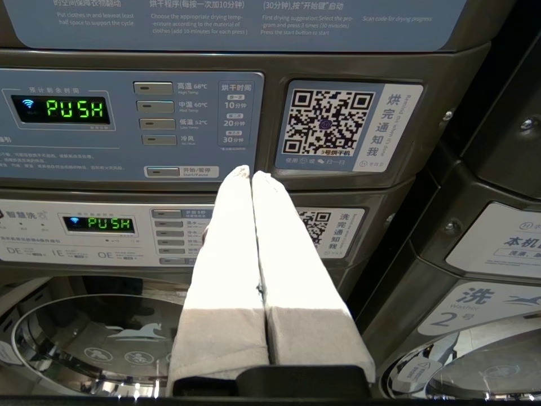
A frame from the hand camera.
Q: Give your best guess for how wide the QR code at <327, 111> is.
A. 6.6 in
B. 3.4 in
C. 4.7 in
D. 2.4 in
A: D.
